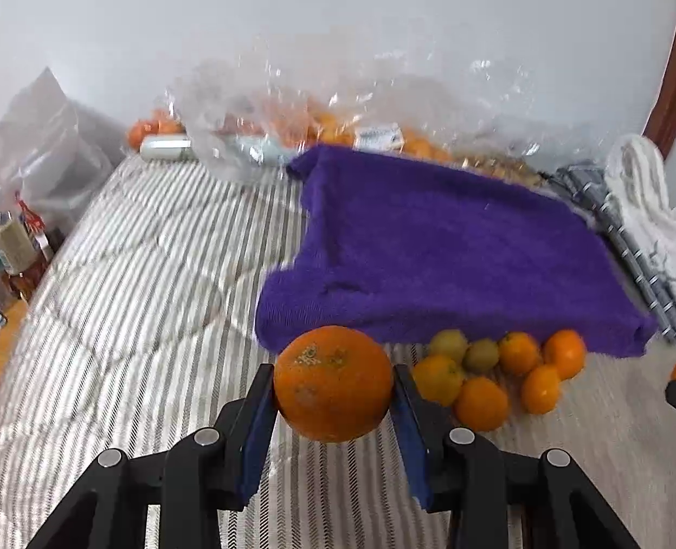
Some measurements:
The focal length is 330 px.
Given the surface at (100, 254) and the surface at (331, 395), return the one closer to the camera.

the surface at (331, 395)

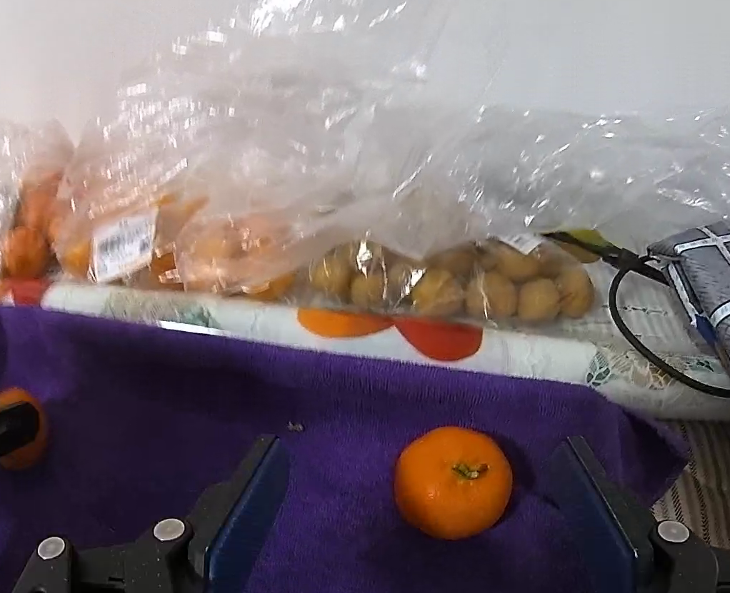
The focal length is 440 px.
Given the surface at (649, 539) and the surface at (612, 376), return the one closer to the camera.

the surface at (649, 539)

